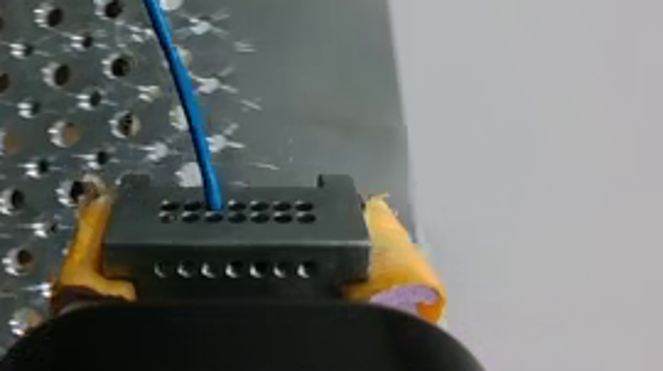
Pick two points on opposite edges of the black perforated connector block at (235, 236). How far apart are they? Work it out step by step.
Real size ≈ 4.3 cm
Endpoints: (106, 238), (366, 235)
Size in the image = √((366 − 106)² + (238 − 235)²) = 260 px
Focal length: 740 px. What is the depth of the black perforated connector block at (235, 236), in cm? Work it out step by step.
Distance from the camera = focal length × real size / size in the image = 740 × 4.3 / 260 = 12.2 cm
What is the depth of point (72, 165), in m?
0.247
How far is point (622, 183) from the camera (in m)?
0.250
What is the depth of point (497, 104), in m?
0.251
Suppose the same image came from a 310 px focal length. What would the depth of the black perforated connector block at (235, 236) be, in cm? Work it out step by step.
Distance from the camera = focal length × real size / size in the image = 310 × 4.3 / 260 = 5.1 cm
